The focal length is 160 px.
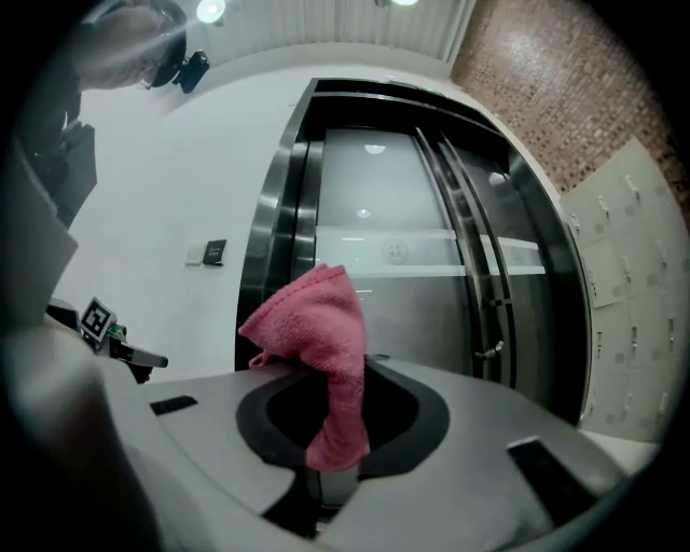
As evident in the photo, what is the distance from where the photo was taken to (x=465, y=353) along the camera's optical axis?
551 millimetres

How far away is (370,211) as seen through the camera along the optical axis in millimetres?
734

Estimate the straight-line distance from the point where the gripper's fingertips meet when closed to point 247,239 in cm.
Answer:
51.6

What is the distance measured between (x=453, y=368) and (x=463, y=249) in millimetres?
515

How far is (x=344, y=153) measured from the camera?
86.4 centimetres

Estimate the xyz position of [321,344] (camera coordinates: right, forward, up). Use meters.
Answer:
(-0.013, 0.079, -0.038)

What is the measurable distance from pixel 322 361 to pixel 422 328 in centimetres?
62.3

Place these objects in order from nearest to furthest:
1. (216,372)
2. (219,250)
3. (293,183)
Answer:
(216,372), (219,250), (293,183)

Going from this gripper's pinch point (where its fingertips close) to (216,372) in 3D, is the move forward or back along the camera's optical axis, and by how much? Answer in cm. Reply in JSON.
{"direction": "forward", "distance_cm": 24.9}

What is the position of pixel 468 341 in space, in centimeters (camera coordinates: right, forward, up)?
(52.2, 56.4, -30.4)

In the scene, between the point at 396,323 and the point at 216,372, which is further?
the point at 396,323

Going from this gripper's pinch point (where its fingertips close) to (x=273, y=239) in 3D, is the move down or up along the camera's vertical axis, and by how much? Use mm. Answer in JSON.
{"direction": "up", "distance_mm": 147}

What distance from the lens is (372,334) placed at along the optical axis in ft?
1.902

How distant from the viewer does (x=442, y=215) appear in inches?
29.05

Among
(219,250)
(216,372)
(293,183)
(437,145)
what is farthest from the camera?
(437,145)

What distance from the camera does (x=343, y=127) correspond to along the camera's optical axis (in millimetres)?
949

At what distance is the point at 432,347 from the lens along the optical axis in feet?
1.849

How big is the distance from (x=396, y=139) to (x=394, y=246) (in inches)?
33.69

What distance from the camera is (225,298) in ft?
1.395

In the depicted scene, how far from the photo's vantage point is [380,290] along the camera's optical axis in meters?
0.629

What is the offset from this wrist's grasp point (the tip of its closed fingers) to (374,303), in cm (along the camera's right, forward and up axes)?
(11.7, 50.8, -7.6)

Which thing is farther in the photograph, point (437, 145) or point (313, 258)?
point (437, 145)

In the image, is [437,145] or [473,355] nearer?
[473,355]

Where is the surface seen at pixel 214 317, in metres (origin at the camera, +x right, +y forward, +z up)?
(-0.405, 0.407, -0.145)

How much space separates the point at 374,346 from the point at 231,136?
1367 mm

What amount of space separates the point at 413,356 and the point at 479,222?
0.710 metres

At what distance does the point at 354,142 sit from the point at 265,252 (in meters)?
0.957
